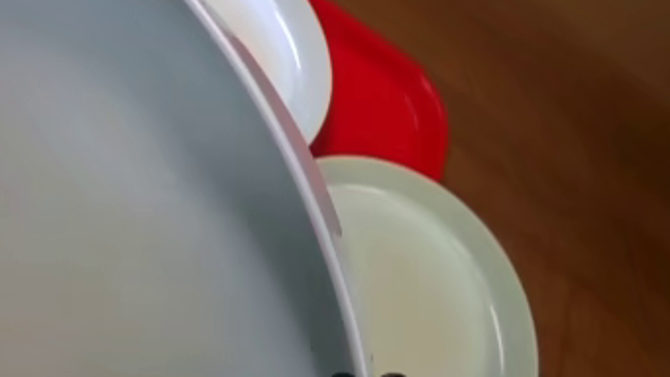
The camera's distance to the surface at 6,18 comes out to 13.2 centimetres.
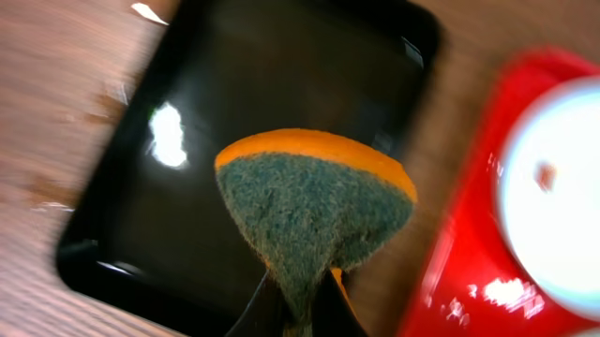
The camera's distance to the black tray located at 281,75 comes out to 24.2 centimetres.
